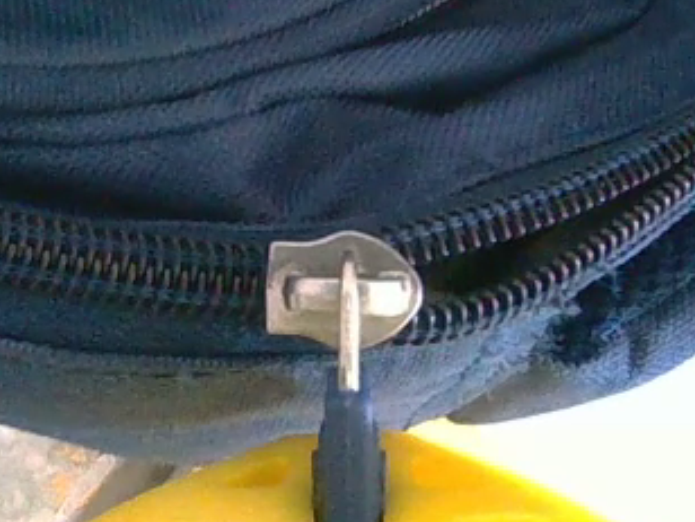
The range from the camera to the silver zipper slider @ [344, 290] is 8 cm.
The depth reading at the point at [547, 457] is 20 cm.
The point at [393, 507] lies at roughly 8 cm from the camera.
